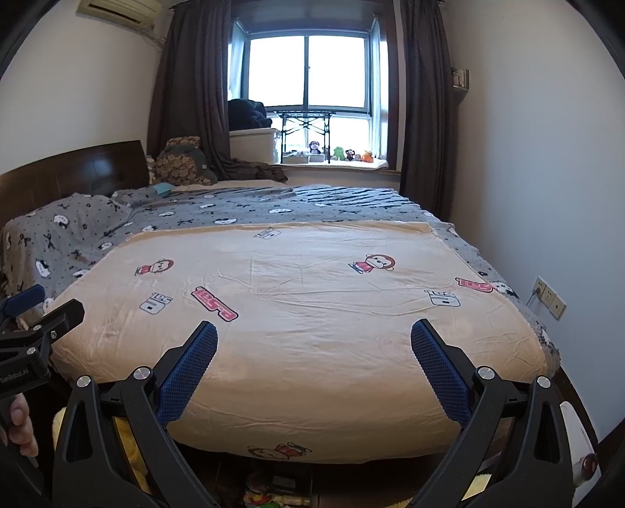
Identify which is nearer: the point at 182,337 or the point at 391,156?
the point at 182,337

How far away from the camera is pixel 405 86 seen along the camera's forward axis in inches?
56.87

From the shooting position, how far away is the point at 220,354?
325mm

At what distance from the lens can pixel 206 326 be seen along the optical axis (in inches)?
4.12

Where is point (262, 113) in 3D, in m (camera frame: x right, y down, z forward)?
(-0.446, -1.305, 1.885)

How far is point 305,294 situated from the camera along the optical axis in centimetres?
47.3

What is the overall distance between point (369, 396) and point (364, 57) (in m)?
2.995

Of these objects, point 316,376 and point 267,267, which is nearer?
point 316,376

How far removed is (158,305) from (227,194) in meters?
1.064

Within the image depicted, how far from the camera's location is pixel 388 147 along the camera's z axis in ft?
5.787

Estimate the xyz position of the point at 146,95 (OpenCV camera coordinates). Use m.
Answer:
(-1.437, -1.407, 1.362)

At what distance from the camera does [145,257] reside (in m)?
0.627

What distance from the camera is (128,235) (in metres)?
0.802

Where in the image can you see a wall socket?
(551,299)

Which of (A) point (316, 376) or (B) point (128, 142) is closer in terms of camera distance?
(A) point (316, 376)

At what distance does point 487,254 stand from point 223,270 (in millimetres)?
1650

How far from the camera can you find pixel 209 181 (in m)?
1.691

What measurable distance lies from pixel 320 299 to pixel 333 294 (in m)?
0.030
